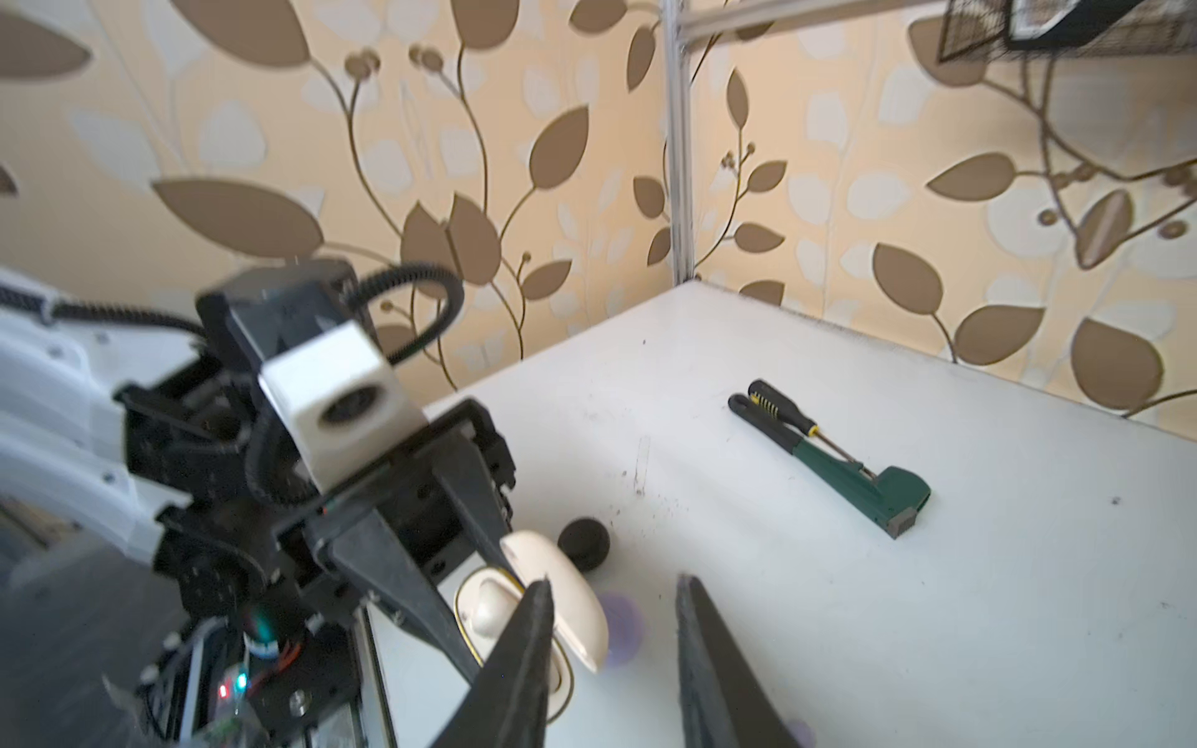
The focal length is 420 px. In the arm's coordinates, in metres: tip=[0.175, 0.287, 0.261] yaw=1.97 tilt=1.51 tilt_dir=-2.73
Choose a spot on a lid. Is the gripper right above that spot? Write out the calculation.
Lid: pixel (538, 559)
Going straight down, the gripper lands: below the image
Gap right in the image ≈ -0.034 m
Gap up in the image ≈ 0.047 m
Image right, in the arm's axes = (cos(yaw), sin(yaw)) = (cos(1.97), sin(1.97)) = (-0.389, 0.921)
Image up, in the arm's axes = (-sin(yaw), cos(yaw)) = (-0.921, -0.389)
Move = gap right × image right + gap up × image up = -0.034 × (-0.389, 0.921) + 0.047 × (-0.921, -0.389) = (-0.030, -0.050) m
Target = tip + move = (0.175, 0.287) + (-0.030, -0.050) = (0.145, 0.237) m
Distance to move = √((-0.030)² + (-0.050)²) = 0.058 m
Lined up (within 0.02 m)? 0.058 ≥ 0.02, so no
